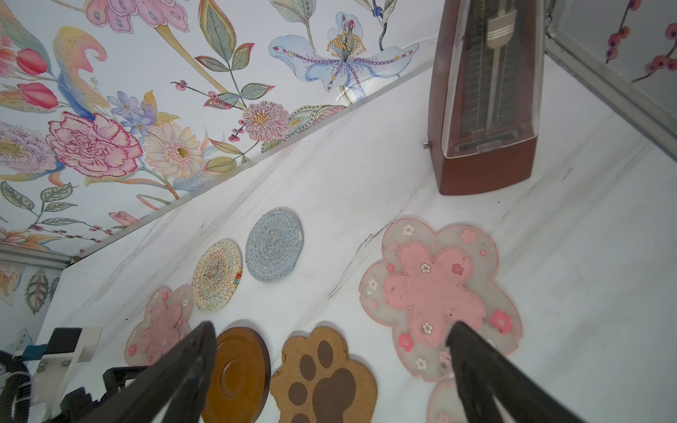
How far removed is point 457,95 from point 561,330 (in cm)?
20.8

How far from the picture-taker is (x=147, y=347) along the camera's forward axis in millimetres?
391

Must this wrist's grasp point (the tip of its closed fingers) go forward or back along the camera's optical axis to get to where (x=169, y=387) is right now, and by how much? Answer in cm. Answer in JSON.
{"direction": "back", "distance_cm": 2.5}

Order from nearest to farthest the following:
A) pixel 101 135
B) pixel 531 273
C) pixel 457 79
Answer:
pixel 457 79
pixel 531 273
pixel 101 135

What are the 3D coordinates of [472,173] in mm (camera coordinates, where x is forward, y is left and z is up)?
(248, -150, 27)

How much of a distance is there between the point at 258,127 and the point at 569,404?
0.51 meters

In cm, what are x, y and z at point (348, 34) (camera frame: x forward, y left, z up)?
(36.7, -3.1, 24.1)

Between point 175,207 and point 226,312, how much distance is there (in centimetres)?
31.9

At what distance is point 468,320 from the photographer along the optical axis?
0.23m

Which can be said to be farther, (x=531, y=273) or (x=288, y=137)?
(x=288, y=137)

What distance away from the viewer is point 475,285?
0.24m

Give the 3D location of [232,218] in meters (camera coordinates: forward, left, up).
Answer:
(0.432, 0.176, -0.031)

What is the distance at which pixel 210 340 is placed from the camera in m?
0.09

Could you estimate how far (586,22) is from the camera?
0.32m

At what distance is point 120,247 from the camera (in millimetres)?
556

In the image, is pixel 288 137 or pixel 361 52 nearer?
pixel 361 52

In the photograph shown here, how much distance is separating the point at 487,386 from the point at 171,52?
1.517 ft

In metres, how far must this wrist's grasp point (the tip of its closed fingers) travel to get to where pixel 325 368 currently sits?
0.21

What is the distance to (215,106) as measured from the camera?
16.40 inches

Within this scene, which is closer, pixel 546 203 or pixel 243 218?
pixel 546 203

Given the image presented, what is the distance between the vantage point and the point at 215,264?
1.309 ft

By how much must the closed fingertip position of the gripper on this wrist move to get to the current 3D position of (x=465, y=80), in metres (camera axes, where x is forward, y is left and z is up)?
(0.092, -0.108, 0.139)

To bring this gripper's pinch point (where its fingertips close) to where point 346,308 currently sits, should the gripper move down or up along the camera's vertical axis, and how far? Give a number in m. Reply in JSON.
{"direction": "down", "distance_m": 0.071}

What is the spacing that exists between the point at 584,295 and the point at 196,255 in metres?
0.52

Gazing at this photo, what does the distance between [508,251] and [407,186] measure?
126mm

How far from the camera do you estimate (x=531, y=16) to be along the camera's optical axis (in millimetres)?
150

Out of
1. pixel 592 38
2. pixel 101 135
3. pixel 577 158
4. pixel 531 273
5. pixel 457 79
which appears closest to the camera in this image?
pixel 457 79
